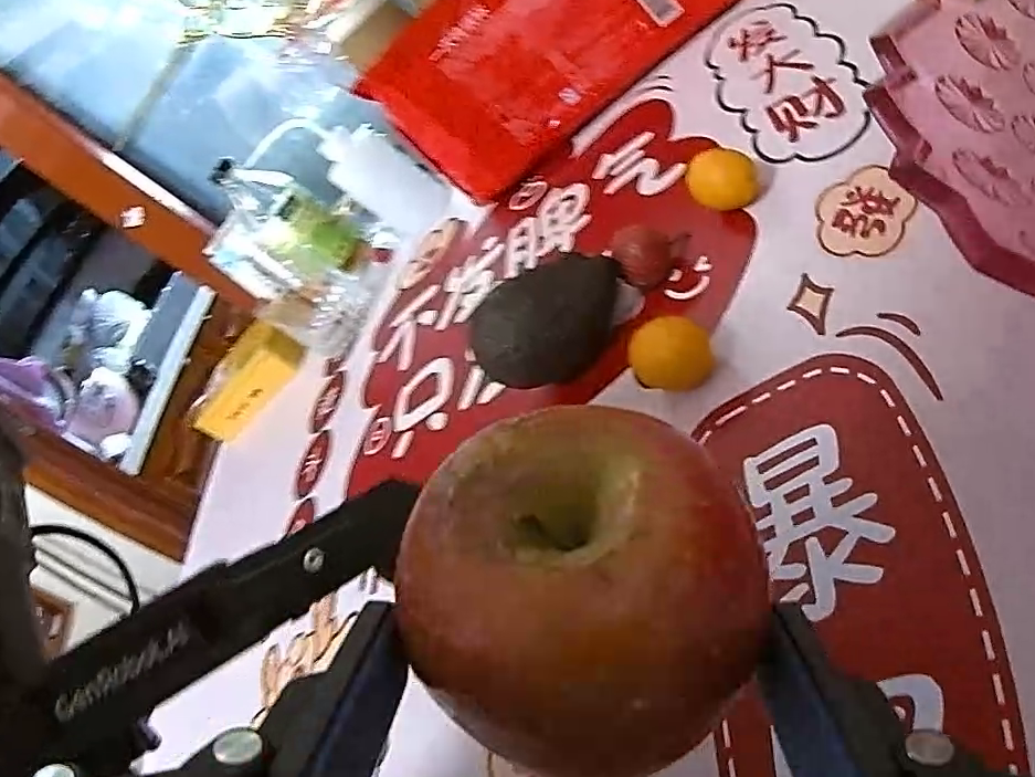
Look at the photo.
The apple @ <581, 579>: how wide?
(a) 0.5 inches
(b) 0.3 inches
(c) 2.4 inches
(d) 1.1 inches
(c)
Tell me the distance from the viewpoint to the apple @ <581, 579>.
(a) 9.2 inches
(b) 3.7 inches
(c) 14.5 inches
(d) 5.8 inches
(b)
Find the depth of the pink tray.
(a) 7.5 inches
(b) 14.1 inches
(a)
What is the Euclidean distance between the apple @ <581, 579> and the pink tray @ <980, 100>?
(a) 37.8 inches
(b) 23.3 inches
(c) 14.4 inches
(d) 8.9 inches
(d)
